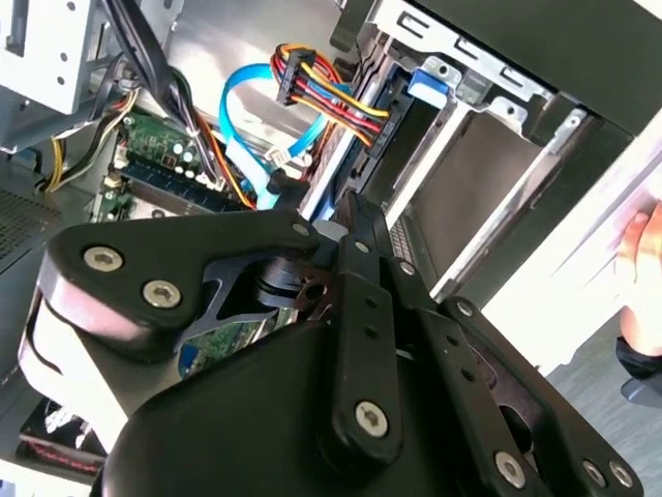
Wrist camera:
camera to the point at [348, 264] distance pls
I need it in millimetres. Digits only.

112

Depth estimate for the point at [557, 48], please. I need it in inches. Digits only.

6.0

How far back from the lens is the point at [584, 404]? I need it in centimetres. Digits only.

181.6

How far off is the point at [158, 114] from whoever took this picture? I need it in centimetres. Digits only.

33.0

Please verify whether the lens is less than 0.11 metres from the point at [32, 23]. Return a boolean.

false

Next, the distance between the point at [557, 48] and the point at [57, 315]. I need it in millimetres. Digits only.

178

